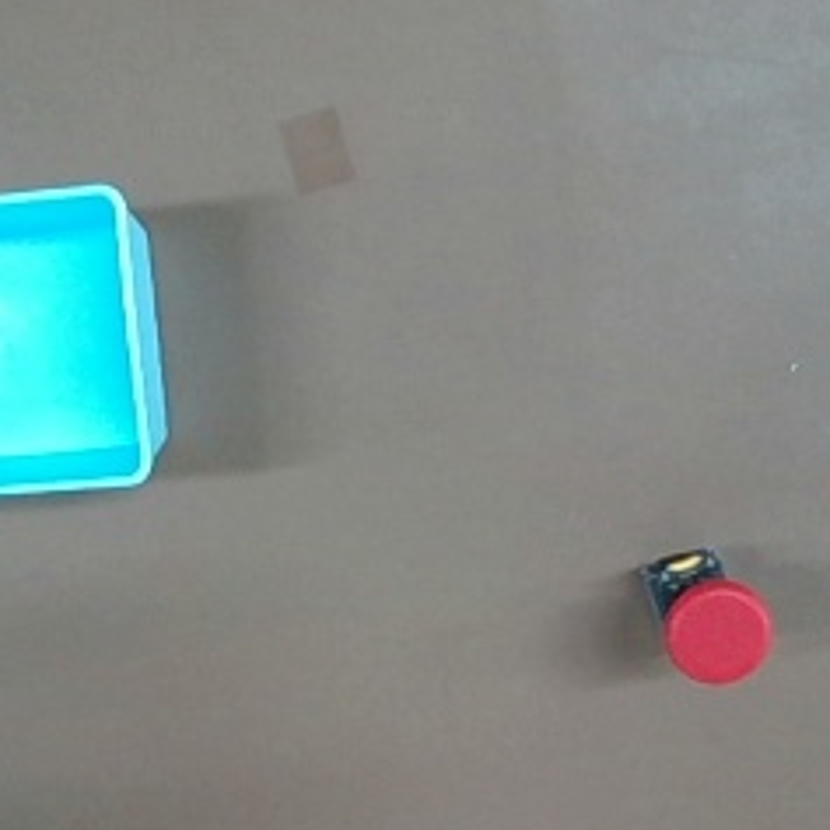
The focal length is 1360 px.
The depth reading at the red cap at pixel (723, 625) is 49.2 cm.
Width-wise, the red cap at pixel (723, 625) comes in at 3.8 cm.
